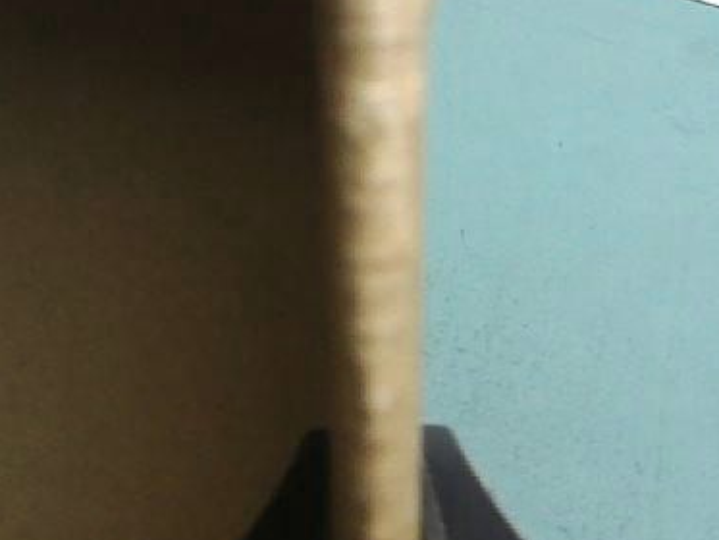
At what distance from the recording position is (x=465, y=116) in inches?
22.16

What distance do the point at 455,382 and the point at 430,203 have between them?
0.343 feet

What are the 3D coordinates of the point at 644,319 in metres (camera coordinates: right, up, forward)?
(0.157, -0.027, 0.525)

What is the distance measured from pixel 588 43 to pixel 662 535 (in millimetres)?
302

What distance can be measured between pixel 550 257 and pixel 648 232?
64 millimetres

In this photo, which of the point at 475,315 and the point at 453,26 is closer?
the point at 475,315

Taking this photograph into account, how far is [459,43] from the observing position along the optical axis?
1.920 feet

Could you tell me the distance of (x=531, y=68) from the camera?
58.6 cm

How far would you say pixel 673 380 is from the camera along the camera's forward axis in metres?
0.512

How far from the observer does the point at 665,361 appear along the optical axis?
516 millimetres

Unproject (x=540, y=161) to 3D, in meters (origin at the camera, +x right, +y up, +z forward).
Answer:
(0.107, 0.064, 0.558)

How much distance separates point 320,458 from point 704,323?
0.465 m

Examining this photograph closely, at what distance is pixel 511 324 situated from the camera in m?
0.512

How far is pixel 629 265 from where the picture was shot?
538 mm

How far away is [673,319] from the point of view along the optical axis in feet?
1.732

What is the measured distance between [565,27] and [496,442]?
0.905ft

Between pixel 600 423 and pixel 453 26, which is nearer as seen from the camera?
pixel 600 423

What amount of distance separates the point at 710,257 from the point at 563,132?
0.111m

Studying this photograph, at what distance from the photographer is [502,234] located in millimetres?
534

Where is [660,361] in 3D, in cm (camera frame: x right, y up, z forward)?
(16.2, -4.9, 51.6)
